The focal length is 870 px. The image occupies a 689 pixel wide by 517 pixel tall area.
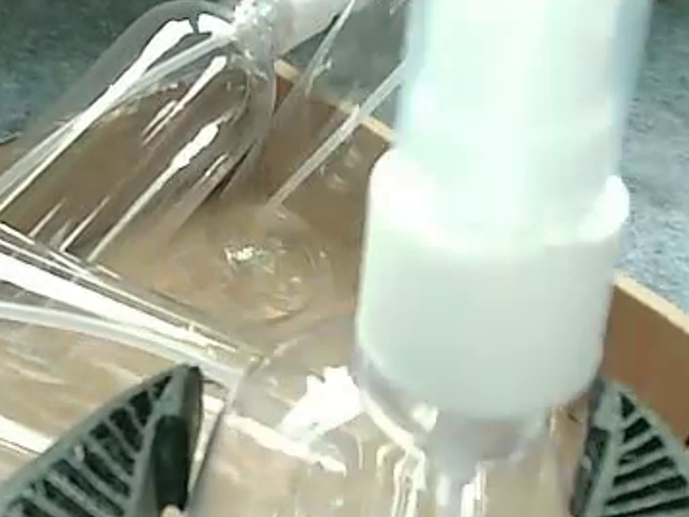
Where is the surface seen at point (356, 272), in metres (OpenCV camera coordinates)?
(0.003, 0.004, 0.253)

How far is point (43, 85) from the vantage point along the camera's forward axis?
0.990 ft

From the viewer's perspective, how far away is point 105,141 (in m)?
0.199

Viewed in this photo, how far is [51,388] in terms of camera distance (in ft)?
0.636

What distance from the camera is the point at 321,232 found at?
0.260 m

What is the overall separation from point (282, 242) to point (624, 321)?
9.6 cm

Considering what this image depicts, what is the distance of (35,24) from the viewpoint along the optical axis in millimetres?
332

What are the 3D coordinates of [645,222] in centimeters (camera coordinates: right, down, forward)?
(10.2, -1.2, 30.4)

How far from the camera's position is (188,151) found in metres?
0.220

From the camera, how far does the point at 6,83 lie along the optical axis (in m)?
0.299

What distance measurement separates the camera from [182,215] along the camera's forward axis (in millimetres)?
238

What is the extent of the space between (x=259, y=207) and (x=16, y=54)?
0.405ft
